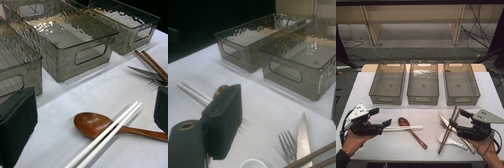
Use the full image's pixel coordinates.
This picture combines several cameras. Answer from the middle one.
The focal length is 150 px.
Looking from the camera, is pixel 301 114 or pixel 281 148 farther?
pixel 301 114

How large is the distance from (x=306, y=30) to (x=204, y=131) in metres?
0.447

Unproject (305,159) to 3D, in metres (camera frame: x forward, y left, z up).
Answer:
(0.189, -0.070, -0.098)

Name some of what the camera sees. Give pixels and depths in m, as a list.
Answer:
- fork [286,145]: 0.224 m
- knife [304,139]: 0.215 m

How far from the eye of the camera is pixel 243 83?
377mm

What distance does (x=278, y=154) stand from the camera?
0.220 meters

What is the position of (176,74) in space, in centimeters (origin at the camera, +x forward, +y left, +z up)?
(47.2, 21.4, 2.7)

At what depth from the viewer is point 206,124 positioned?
6.9cm

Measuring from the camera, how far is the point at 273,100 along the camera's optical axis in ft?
1.019

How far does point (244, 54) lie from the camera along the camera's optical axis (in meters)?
0.378

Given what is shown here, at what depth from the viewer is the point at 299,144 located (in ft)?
0.695

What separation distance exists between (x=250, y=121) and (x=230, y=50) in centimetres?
22.2

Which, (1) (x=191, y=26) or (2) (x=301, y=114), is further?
(1) (x=191, y=26)

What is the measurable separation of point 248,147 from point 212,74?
254 millimetres

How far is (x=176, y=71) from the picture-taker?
49.1 centimetres

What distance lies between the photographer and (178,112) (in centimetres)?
34.1

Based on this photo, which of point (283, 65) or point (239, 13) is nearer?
point (283, 65)

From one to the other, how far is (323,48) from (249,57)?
23.6cm
